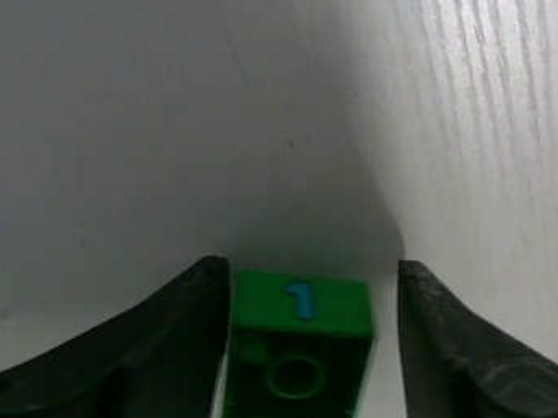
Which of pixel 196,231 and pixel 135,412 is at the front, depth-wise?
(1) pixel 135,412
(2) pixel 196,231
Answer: (1)
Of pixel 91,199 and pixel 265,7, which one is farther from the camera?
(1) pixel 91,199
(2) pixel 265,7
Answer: (1)
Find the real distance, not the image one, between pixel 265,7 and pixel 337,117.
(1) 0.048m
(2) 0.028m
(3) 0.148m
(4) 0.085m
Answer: (2)
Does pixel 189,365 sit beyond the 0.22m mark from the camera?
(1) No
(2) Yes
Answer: (1)
